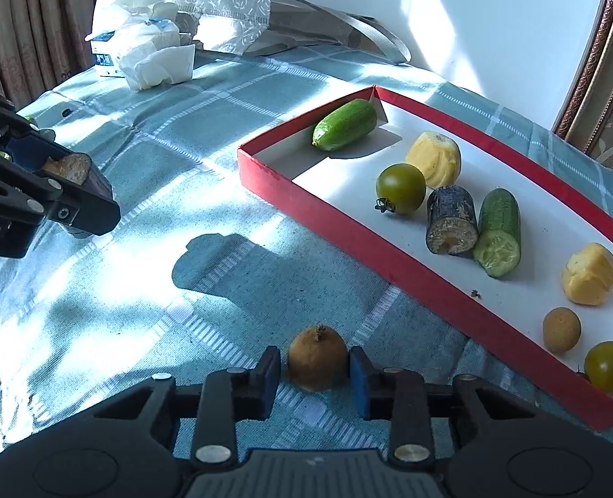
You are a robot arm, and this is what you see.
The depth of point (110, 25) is 37.7 cm.
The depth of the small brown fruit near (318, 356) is 14.0 cm.
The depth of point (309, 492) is 4.5 cm.
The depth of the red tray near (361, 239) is 19.0 cm.
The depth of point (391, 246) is 17.6 cm.
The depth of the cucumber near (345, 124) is 26.6 cm.
